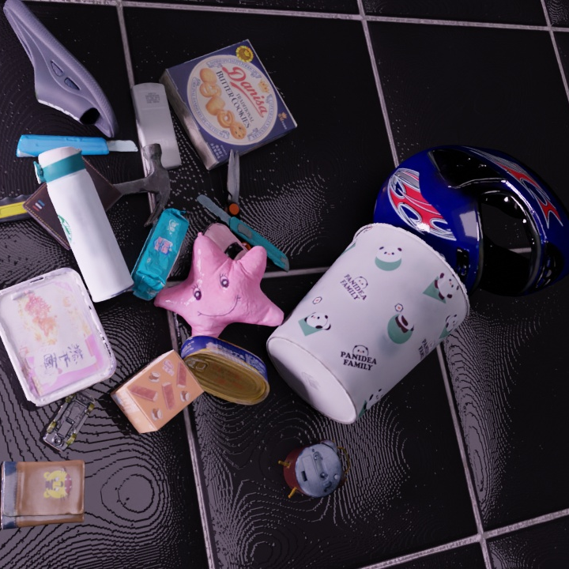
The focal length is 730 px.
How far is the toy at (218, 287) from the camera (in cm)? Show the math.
Edges: (192, 253), (284, 316)
Physical size parallel to the image plane ≈ 17.2 cm
Size in pixels = √((284 - 192)² + (316 - 253)²) = 112 px
Depth = focal length × physical size / size in pixels = 730 × 17.2 / 112 = 112.1 cm
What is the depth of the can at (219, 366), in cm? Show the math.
Edges: (180, 353), (269, 388)
Physical size parallel to the image plane ≈ 14.8 cm
Size in pixels = √((269 - 180)² + (388 - 353)²) = 96 px
Depth = focal length × physical size / size in pixels = 730 × 14.8 / 96 = 112.5 cm
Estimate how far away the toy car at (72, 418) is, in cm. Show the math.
Edges: (86, 395), (51, 448)
Physical size parallel to the image plane ≈ 9.1 cm
Size in pixels = √((86 - 51)² + (448 - 395)²) = 64 px
Depth = focal length × physical size / size in pixels = 730 × 9.1 / 64 = 103.8 cm
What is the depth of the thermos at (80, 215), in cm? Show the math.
Edges: (54, 148), (115, 296)
Physical size parallel to the image plane ≈ 23.1 cm
Size in pixels = √((115 - 54)² + (296 - 148)²) = 160 px
Depth = focal length × physical size / size in pixels = 730 × 23.1 / 160 = 105.4 cm
